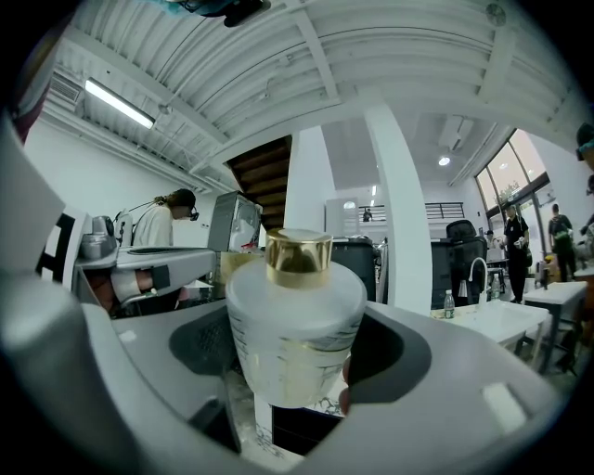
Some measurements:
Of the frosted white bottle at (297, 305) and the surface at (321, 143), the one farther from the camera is the surface at (321, 143).
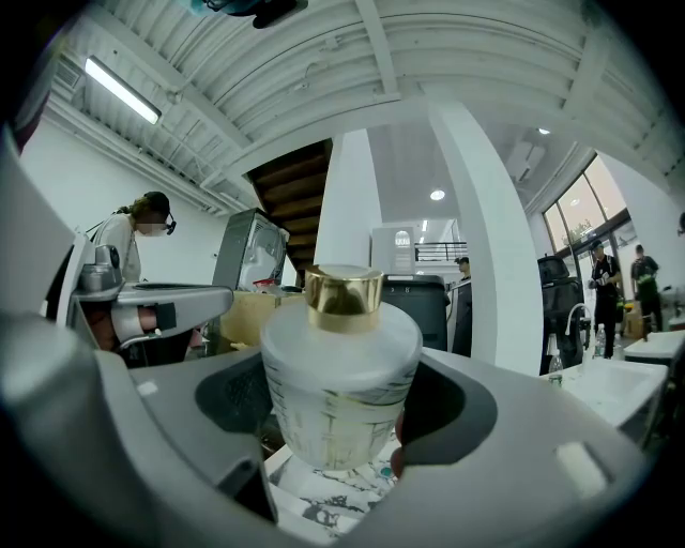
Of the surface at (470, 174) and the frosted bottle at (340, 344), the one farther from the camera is the surface at (470, 174).
